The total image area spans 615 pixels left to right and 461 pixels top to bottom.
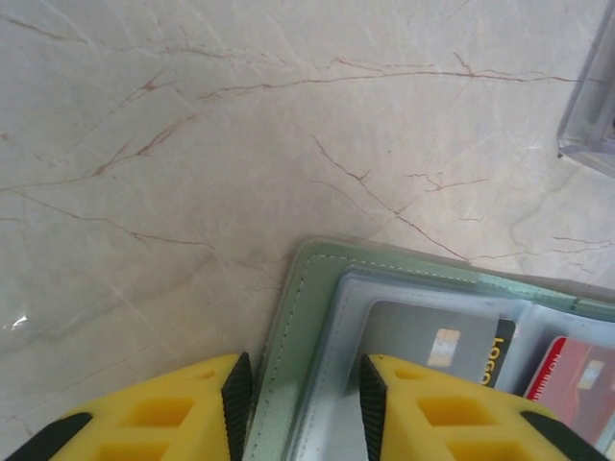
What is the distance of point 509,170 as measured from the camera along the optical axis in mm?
108

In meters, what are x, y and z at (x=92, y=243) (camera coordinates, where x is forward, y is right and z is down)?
(0.074, -0.041, 0.002)

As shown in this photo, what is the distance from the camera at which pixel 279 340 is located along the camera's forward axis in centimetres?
9.2

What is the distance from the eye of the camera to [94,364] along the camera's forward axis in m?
0.080

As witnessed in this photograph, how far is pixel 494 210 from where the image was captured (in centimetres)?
11.0

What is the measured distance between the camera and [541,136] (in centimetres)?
10.9

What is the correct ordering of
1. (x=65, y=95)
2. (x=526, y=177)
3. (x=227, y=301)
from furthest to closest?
1. (x=526, y=177)
2. (x=227, y=301)
3. (x=65, y=95)

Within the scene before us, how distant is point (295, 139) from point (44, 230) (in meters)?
0.052

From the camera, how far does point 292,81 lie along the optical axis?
0.260ft

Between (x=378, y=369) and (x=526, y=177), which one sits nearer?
(x=378, y=369)

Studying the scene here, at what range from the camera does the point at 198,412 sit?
62 millimetres

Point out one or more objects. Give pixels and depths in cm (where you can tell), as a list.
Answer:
- pale marbled tabletop (193,144): 7.6 cm
- clear tray (591,115)

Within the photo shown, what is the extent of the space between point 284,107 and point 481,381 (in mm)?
96

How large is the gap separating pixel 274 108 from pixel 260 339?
0.054 metres

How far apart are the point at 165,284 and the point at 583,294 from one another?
0.144m

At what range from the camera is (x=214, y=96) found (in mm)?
75

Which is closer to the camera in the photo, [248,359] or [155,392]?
[155,392]

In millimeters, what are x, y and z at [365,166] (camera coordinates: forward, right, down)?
(91, 15, -16)
